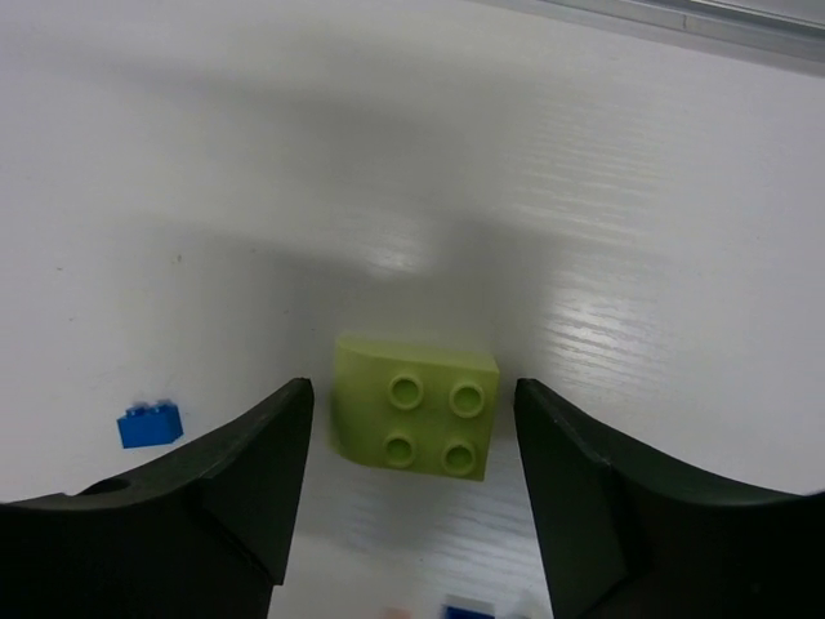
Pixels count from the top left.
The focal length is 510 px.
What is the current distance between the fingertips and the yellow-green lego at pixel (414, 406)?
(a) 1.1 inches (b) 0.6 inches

(b)

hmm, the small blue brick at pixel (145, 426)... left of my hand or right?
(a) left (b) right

(a)

